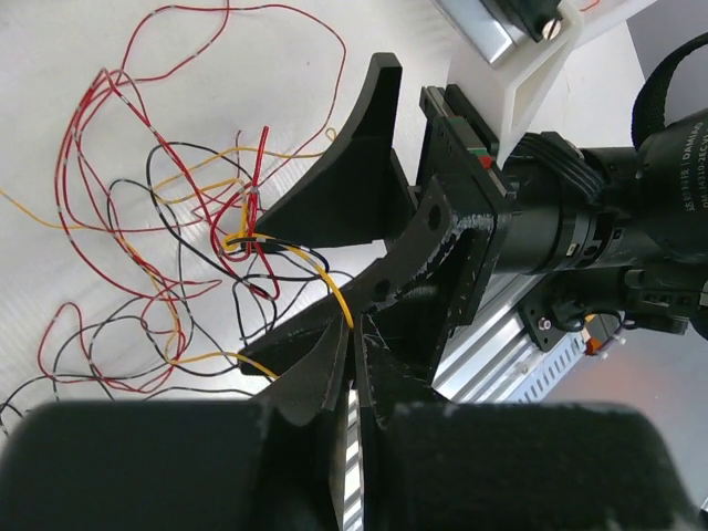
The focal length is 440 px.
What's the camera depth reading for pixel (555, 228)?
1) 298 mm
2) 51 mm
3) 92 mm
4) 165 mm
4
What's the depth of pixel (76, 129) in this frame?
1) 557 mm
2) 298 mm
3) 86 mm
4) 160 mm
2
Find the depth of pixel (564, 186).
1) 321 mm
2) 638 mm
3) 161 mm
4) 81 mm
3
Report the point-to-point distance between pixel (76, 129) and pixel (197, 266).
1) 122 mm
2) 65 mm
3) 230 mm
1
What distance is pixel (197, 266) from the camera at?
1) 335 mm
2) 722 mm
1
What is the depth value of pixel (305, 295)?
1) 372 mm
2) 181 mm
1
